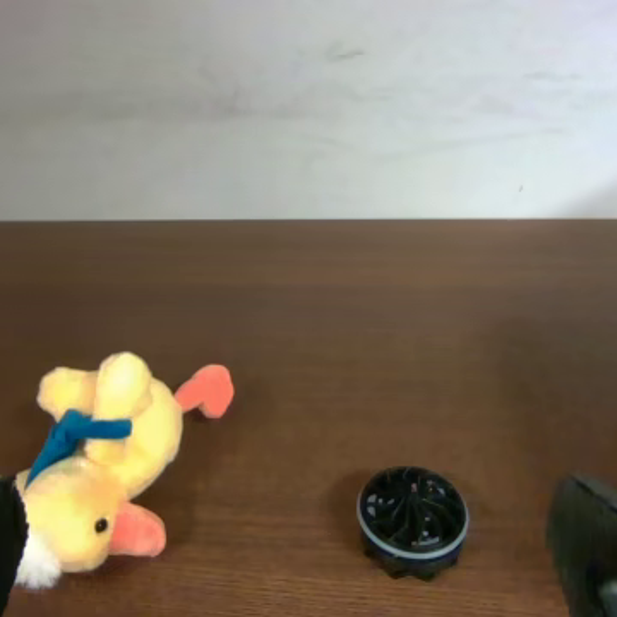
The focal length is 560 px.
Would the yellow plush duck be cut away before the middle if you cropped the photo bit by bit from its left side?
yes
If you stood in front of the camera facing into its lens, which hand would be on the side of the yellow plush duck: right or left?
right
